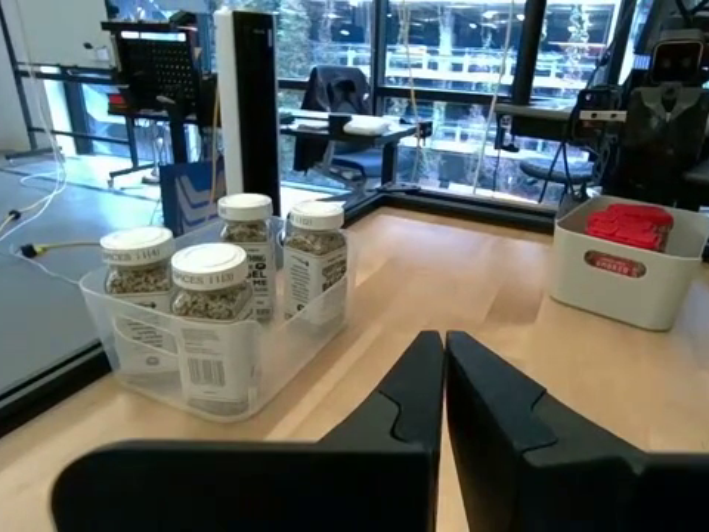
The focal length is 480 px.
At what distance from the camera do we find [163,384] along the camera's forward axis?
0.335 metres

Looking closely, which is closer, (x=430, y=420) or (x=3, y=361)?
(x=430, y=420)

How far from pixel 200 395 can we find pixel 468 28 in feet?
11.193

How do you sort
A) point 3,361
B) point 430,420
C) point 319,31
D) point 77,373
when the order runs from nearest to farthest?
point 430,420, point 77,373, point 3,361, point 319,31

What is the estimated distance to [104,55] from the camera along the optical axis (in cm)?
398.6

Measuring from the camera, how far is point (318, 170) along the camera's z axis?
11.507 feet

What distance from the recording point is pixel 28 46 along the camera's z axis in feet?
13.612

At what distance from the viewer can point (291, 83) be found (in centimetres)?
361.1

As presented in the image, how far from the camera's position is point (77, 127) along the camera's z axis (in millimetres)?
4514

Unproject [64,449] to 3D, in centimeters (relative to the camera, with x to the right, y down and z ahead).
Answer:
(-17.8, 11.3, 30.2)

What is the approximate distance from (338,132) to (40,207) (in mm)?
2570

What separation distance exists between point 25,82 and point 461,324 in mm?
5244

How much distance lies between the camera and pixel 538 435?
60mm

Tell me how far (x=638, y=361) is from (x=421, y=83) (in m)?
3.336

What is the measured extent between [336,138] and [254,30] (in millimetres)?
866

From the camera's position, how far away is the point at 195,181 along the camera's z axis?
2.868m

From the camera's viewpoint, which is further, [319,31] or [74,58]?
[74,58]

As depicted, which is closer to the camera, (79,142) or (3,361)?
(3,361)

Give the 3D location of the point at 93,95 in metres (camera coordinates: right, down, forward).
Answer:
(-2.277, -1.495, 4.333)

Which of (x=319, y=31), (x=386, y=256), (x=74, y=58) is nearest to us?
(x=386, y=256)

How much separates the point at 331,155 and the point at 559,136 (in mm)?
2411

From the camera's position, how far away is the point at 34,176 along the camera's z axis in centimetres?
422.8

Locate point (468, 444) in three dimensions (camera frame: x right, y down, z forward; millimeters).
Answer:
(19, 30, 80)
